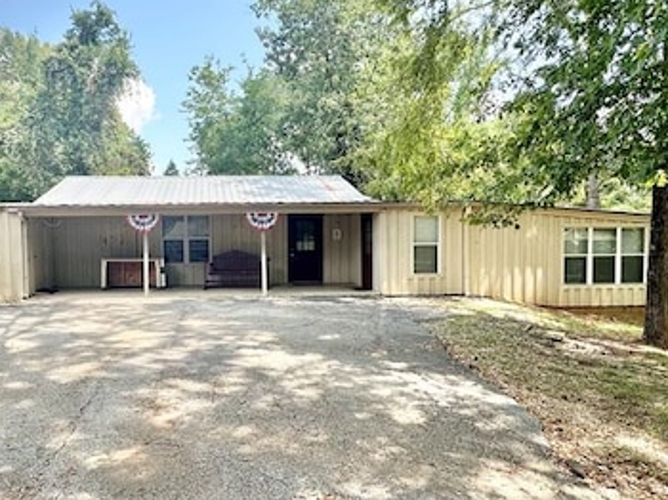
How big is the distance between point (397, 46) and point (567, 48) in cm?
446

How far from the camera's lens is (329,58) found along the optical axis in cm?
2094

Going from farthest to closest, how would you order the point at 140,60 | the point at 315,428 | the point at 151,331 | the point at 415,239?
1. the point at 140,60
2. the point at 415,239
3. the point at 151,331
4. the point at 315,428

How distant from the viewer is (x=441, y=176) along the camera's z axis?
1003cm

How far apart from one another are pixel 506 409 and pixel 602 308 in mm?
10184

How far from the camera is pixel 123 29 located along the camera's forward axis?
24388mm

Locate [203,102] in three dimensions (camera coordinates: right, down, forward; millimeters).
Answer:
(-5968, -6602, 23437)

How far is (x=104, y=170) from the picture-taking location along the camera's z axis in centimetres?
2305

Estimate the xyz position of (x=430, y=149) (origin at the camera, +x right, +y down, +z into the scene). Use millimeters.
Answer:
(1546, -1720, 9807)

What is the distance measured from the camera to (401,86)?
9817 mm

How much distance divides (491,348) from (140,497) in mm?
5524

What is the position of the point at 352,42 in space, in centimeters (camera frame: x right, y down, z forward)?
(46, -762, 2045)

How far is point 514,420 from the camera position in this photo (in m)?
4.80

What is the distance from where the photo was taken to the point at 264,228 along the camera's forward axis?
12.1 m

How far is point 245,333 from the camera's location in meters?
7.77

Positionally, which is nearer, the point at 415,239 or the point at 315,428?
the point at 315,428

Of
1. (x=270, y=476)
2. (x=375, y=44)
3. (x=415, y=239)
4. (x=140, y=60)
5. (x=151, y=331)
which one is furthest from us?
(x=140, y=60)

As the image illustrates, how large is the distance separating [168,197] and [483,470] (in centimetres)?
1070

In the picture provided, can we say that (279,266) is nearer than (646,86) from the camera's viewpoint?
No

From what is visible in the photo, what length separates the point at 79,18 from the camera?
77.0ft

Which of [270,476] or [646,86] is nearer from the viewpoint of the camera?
[270,476]

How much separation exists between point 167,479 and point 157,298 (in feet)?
29.0

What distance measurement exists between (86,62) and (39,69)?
4.59 m
